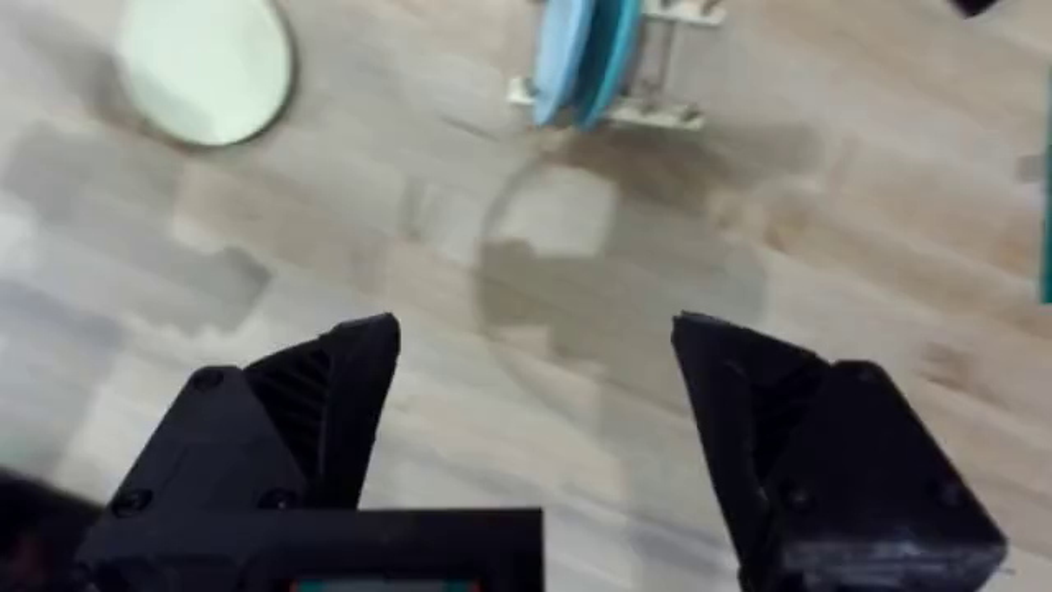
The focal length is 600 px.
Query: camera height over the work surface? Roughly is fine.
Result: roughly 422mm
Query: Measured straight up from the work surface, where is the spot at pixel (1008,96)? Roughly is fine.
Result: roughly 0mm
